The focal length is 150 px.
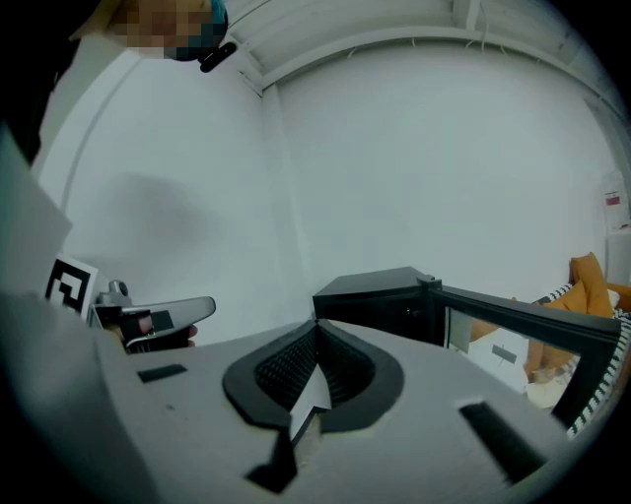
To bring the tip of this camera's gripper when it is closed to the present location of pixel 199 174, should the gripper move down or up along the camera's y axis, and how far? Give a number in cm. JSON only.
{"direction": "up", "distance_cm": 36.7}

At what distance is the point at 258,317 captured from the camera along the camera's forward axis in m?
0.634

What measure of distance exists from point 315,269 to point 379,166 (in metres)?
0.647

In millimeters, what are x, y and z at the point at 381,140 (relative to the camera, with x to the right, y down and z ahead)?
(358, -609, 675)

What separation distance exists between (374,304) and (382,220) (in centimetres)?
43.4

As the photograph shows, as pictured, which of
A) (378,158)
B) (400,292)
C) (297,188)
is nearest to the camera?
(400,292)

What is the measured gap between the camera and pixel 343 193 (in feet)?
2.496

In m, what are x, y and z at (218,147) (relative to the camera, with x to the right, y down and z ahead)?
(-0.490, -0.517, 0.577)

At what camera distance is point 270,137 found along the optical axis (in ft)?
3.025

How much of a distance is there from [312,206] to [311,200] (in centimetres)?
3.7

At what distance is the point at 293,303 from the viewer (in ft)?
2.664

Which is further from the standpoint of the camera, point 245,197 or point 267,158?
point 267,158

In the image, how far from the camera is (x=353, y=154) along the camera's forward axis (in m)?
0.737

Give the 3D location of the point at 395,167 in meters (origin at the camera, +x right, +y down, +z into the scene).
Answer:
(0.409, -0.424, 0.656)

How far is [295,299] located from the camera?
0.812 metres

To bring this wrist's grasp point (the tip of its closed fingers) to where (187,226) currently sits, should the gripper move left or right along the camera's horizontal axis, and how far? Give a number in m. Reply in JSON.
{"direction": "left", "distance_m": 0.450}

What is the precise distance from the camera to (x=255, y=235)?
735 mm

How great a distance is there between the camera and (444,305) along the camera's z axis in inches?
11.29

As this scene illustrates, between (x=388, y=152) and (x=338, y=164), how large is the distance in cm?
28.5

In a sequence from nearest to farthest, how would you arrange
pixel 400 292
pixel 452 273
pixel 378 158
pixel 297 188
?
pixel 400 292 < pixel 452 273 < pixel 378 158 < pixel 297 188

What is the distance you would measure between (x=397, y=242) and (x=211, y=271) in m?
0.814

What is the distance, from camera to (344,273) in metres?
0.754

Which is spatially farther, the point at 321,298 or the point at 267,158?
the point at 267,158

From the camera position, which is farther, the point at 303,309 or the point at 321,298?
the point at 303,309

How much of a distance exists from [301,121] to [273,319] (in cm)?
129.0

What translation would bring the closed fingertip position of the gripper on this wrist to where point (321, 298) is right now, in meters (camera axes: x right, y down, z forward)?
(0.025, 0.106, 0.364)

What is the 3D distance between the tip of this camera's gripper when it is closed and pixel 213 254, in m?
0.562
